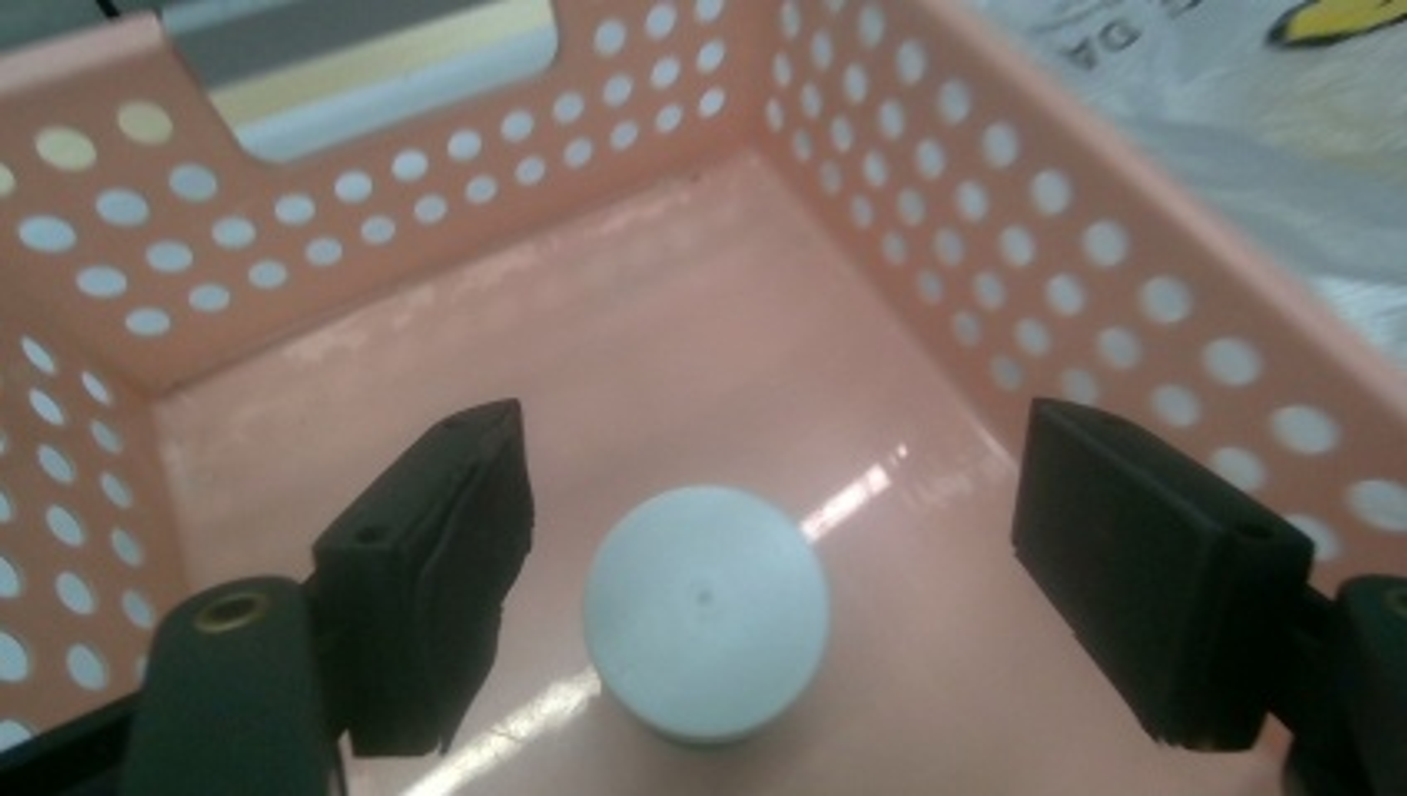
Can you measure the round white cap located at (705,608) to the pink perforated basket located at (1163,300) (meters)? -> 0.100 meters
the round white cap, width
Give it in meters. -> 0.040 meters
